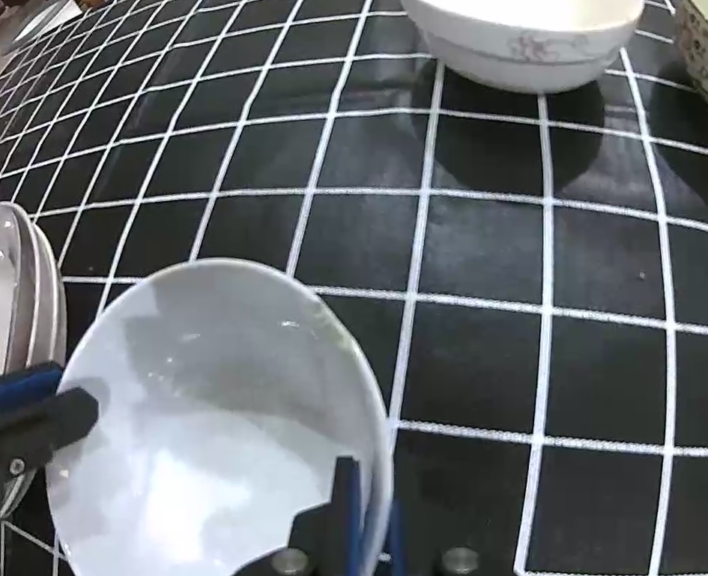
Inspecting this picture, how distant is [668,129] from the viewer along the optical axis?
0.584ft

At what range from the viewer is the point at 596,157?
180 millimetres

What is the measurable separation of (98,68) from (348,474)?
1.295ft

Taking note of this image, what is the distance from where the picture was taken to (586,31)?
0.453ft

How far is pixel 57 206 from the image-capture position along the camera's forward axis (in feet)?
0.838

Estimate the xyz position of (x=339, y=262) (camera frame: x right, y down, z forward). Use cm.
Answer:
(-0.6, -1.1, 18.6)

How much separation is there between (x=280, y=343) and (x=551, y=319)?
9.7cm

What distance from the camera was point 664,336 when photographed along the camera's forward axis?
14.4 centimetres

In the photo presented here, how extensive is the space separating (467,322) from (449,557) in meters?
0.103

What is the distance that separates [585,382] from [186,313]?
14.0cm

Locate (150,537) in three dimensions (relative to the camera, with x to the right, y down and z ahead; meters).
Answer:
(-0.073, 0.085, 0.132)

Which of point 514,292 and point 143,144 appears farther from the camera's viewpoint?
point 143,144

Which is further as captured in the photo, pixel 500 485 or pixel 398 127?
pixel 398 127

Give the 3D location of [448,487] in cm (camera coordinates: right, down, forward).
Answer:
(3.2, 6.7, 14.2)

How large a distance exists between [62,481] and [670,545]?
0.700 ft

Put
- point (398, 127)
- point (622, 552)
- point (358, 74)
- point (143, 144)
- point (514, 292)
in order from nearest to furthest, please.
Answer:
point (622, 552) → point (514, 292) → point (398, 127) → point (358, 74) → point (143, 144)

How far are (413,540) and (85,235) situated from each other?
0.244m

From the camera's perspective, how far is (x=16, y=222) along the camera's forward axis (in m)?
0.180

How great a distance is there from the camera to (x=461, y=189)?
18.7cm

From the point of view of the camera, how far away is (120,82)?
29.7 centimetres

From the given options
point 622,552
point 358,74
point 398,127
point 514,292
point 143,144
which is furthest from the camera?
point 143,144

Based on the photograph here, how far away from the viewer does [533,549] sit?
0.414ft
